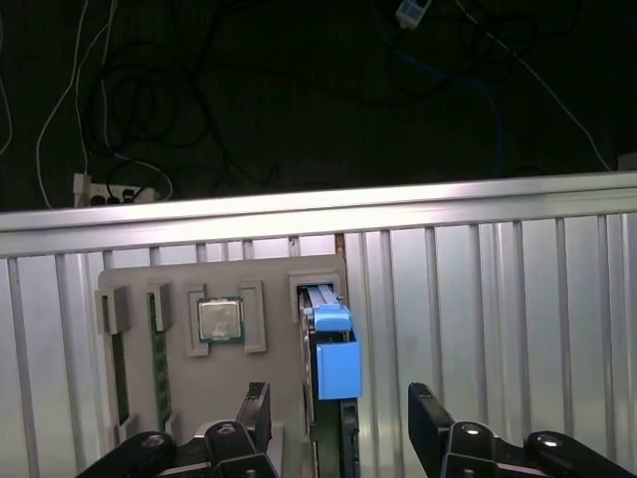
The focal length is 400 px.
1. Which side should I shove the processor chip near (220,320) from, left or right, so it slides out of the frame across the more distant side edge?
left
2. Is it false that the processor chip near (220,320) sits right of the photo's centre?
yes
